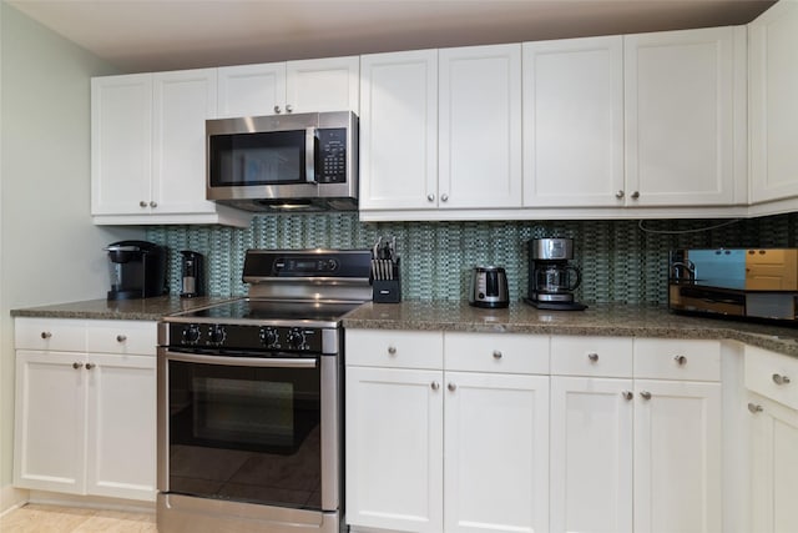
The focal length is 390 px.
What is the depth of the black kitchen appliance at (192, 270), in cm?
230.7
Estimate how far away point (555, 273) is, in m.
1.825
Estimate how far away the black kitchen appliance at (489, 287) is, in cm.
186.2
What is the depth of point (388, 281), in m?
2.020
